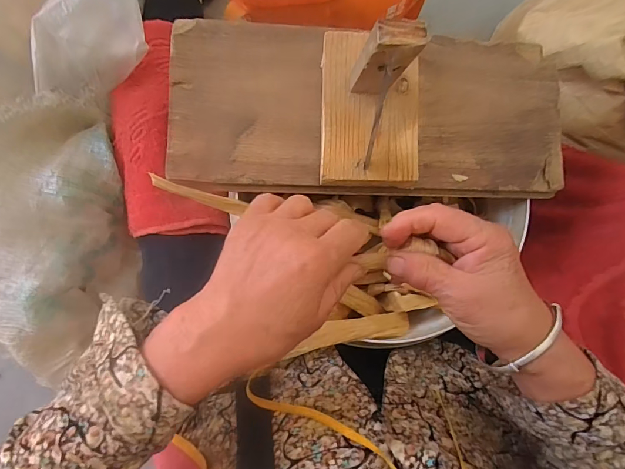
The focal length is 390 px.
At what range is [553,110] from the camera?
40.0cm

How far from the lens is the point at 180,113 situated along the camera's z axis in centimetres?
36.8

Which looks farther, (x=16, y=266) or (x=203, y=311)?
(x=16, y=266)

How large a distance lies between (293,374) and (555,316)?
0.701ft

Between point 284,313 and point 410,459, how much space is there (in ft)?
0.466

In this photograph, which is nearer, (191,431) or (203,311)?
(203,311)

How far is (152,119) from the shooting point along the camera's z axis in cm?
41.3

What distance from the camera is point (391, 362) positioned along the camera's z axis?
15.15 inches

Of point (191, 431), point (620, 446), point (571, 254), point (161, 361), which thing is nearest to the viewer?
point (161, 361)

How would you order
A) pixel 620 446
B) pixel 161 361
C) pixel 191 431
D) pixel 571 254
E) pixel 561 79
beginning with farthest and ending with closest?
pixel 561 79 > pixel 571 254 > pixel 191 431 > pixel 620 446 > pixel 161 361

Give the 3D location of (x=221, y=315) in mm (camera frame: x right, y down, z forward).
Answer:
(-52, 47, 223)

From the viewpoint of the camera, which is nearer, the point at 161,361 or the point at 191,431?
the point at 161,361

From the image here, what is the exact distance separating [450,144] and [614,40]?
23.9 cm

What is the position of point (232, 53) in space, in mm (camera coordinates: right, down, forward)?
(-77, -175, 379)

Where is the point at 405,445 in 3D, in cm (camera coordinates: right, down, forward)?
(6.5, 14.7, 26.9)

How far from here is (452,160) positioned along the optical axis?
0.390m

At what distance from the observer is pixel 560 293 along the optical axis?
417 millimetres

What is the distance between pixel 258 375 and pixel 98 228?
24.8 centimetres

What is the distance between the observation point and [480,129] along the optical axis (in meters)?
0.390

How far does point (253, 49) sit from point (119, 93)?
0.575 ft

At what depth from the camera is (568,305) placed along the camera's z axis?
1.311 feet

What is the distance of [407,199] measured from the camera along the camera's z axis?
0.458 meters

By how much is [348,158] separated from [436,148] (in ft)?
0.319
